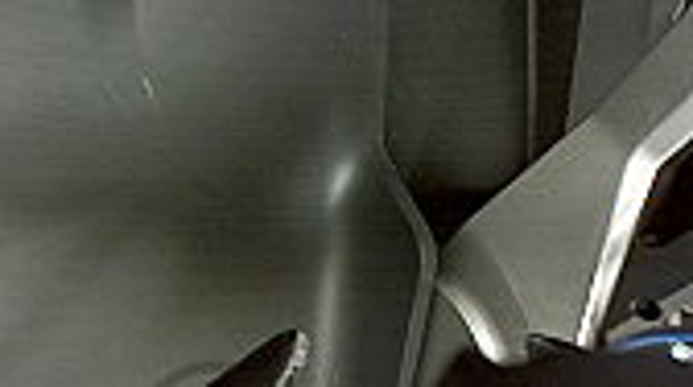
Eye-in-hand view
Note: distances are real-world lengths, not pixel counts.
The point at x=530, y=240 lies at a distance from the point at x=183, y=220 of about 6.0 inches.
The range from the camera to the point at x=158, y=104 is 5.7 inches.
Along the camera's viewing axis, the point at x=72, y=59 is 5.1 inches out.
In this image, the depth of the point at x=550, y=18 is roughly 11.9 inches.
The point at x=208, y=356 lies at roughly 6.8 inches from the camera.
From the viewpoint of this photo, the point at x=530, y=240 is 6.5 inches away.
A string stretched from the point at x=72, y=59 to the point at x=550, y=18 would measure 13.1 inches.
